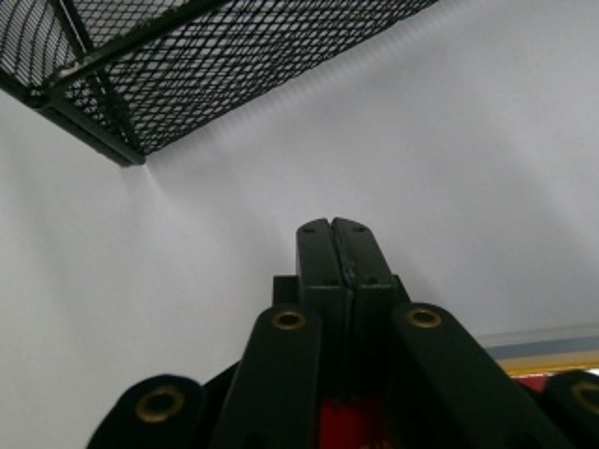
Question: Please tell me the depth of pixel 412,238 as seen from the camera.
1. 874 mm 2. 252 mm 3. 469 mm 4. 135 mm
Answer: 4

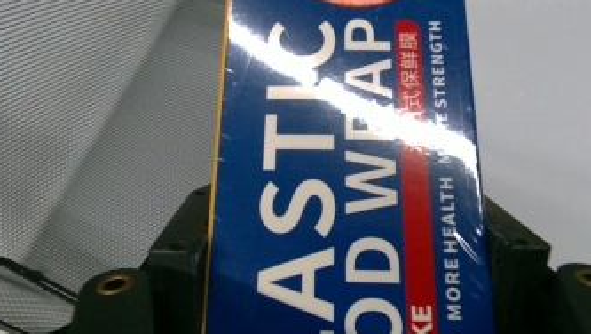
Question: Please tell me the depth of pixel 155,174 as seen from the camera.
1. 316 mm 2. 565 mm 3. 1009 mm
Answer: 1

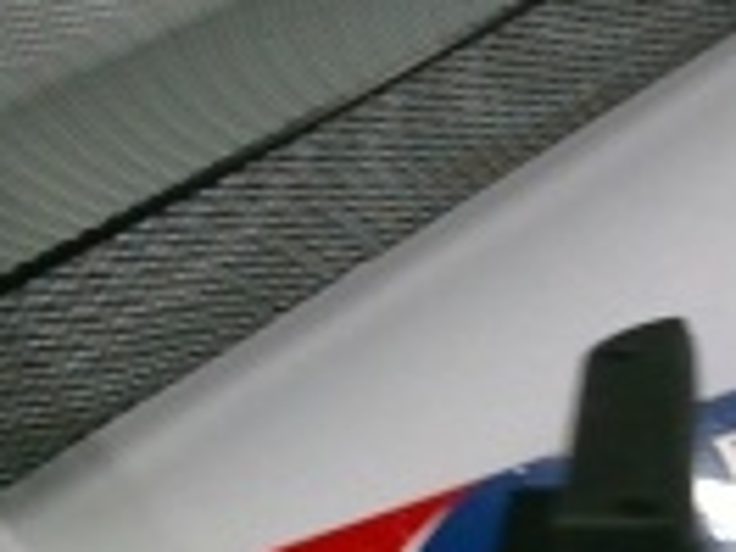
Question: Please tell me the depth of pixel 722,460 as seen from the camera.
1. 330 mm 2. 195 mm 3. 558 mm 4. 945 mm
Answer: 2

